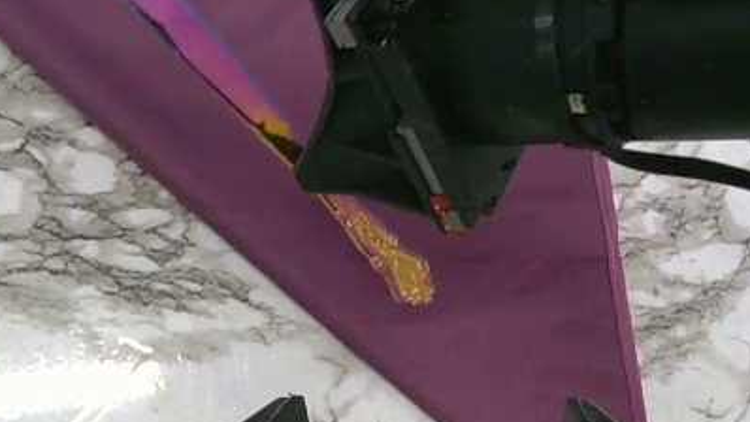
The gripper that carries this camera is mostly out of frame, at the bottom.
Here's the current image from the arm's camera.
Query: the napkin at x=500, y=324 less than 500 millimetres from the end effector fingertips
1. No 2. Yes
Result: 2.
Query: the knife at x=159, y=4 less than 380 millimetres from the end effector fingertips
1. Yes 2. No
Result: 1.
